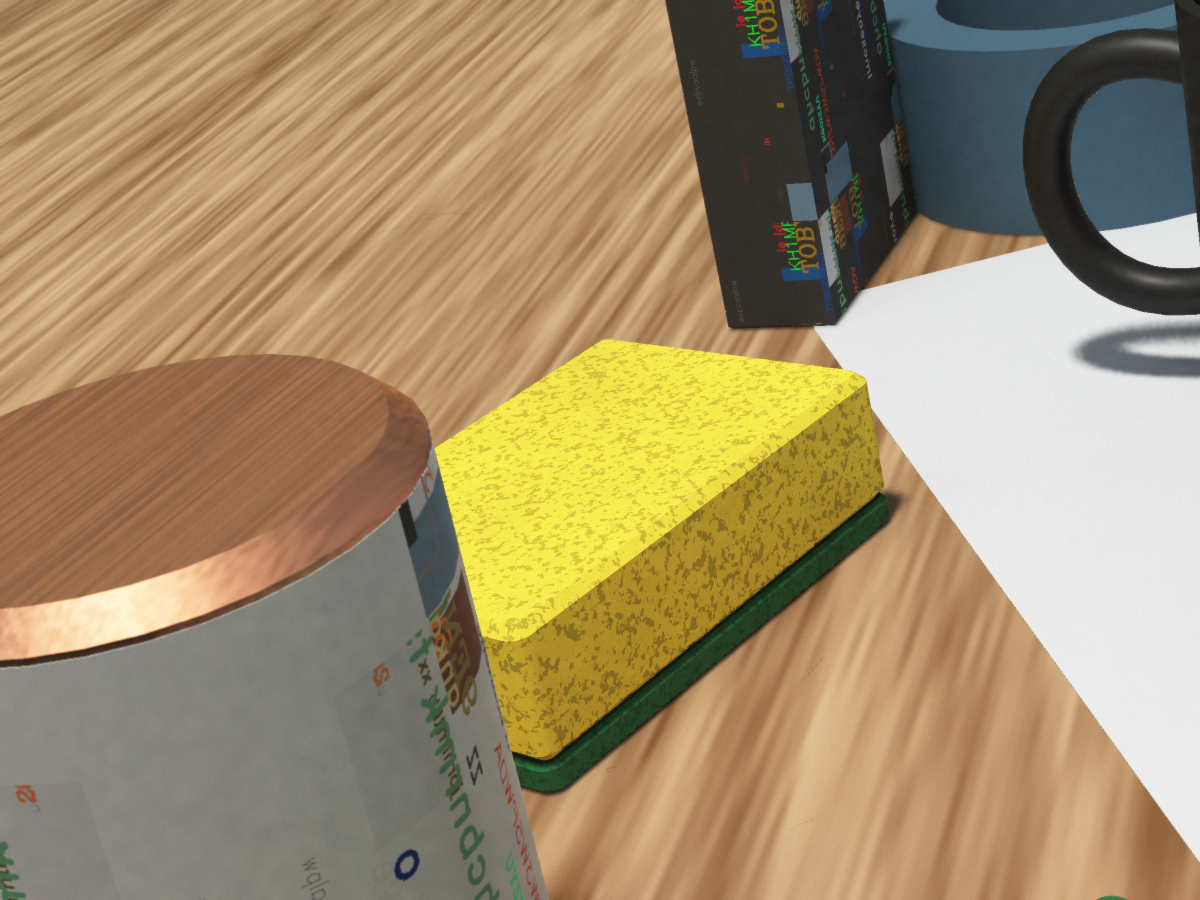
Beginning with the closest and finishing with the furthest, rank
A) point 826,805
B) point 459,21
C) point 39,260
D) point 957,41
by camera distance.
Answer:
point 826,805, point 957,41, point 39,260, point 459,21

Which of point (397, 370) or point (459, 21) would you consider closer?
point (397, 370)

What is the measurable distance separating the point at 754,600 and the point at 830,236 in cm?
14.7

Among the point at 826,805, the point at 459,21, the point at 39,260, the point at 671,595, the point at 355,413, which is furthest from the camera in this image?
the point at 459,21

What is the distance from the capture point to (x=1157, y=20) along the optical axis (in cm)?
57.4

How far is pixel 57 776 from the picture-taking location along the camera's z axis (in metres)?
0.26

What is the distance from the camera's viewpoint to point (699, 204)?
669 mm

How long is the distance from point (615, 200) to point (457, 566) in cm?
40.9

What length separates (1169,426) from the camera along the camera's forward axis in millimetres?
486

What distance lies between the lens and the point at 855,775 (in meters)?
0.39

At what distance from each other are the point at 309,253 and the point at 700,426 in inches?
10.78

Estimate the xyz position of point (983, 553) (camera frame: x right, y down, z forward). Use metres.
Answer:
(0.073, 0.020, 0.453)

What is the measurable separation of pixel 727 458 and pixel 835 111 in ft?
0.52

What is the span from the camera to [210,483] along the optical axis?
0.28 meters

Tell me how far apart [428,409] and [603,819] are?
7.66 inches

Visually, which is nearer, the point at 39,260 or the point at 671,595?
the point at 671,595

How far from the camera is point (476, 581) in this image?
413 mm

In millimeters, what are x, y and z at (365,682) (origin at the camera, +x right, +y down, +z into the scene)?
(-26, 26, 268)

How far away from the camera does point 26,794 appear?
262mm

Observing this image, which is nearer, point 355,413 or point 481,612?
point 355,413

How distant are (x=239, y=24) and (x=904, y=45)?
458 mm

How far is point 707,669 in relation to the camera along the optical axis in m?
0.43

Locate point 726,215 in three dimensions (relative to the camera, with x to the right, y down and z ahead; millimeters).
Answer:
(30, -56, 566)
